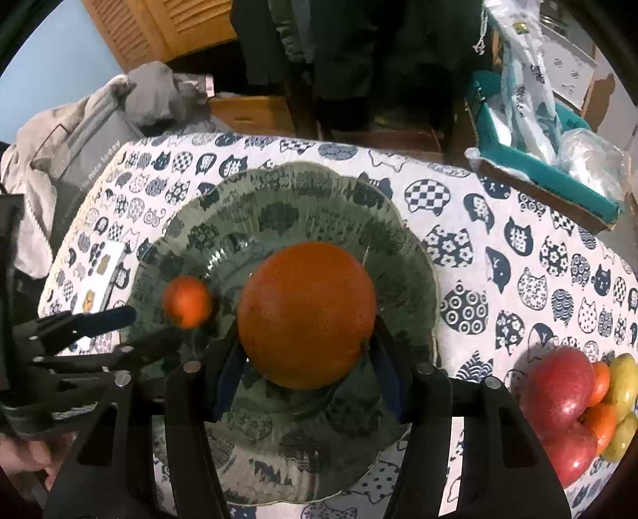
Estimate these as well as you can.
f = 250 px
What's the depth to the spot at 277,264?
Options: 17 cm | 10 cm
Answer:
10 cm
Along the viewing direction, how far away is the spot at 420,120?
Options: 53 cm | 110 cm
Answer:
53 cm
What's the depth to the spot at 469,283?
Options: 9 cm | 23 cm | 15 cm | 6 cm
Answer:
15 cm
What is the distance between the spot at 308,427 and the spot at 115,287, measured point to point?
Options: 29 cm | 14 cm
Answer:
29 cm
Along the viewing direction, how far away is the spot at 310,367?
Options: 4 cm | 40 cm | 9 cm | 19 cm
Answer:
9 cm
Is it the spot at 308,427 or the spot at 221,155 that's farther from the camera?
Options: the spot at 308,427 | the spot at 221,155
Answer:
the spot at 221,155
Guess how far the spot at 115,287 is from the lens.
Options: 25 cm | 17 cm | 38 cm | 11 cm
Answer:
25 cm
